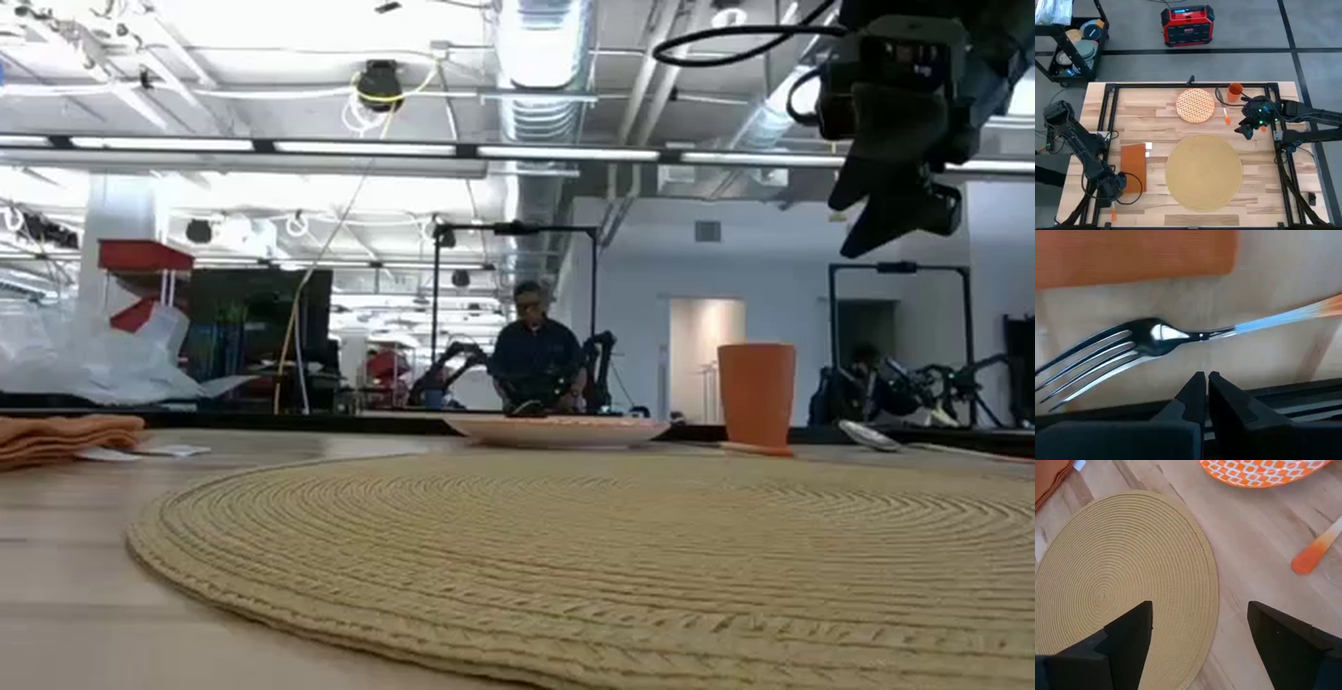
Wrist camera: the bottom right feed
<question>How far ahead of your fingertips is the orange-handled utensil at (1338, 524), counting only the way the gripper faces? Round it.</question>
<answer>0.14 metres</answer>
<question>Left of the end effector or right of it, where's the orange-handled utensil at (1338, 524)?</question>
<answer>right</answer>
